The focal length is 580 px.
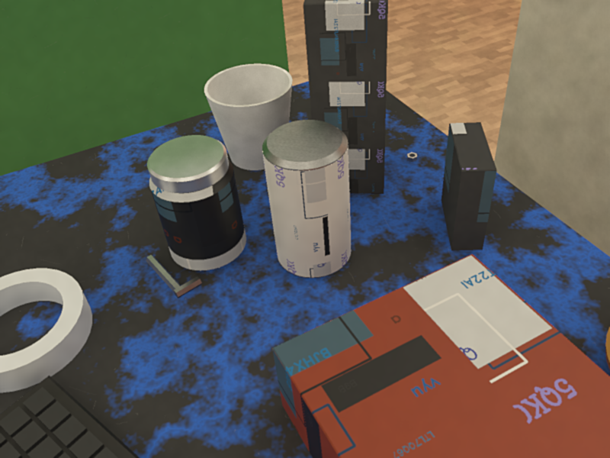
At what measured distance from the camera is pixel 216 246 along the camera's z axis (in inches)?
19.65

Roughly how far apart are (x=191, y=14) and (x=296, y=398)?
727 mm

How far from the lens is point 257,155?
0.613 m

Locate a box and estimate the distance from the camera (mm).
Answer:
[351,80], 505 mm

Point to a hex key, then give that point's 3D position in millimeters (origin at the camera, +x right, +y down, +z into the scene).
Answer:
(171,280), at (-116, 44, 505)

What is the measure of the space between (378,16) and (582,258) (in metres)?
0.266

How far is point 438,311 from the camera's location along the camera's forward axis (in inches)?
14.99

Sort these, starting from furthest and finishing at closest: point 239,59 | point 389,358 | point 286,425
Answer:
point 239,59 > point 286,425 > point 389,358

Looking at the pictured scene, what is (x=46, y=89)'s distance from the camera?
879 mm

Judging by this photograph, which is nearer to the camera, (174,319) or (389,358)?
(389,358)

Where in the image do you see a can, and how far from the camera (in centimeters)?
[309,196], 44.0 centimeters

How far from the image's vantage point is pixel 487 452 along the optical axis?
0.308 metres

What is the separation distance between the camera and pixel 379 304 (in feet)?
1.275

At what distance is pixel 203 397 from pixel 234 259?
13.6cm

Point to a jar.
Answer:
(197, 201)

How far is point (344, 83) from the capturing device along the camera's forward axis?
50.7 cm

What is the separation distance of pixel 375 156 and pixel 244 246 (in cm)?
15.0

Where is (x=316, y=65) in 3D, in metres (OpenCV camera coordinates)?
(0.009, -0.140, 0.499)

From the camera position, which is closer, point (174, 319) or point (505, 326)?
point (505, 326)

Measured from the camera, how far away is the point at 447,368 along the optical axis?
348 mm

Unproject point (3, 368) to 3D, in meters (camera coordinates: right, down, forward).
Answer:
(-0.220, 0.102, 0.427)
